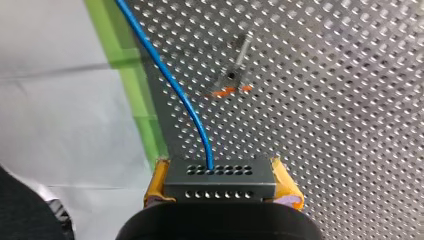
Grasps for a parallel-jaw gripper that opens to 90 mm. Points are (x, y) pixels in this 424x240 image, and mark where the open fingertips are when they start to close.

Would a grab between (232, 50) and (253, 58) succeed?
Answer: Yes

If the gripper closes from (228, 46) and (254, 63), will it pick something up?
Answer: Yes

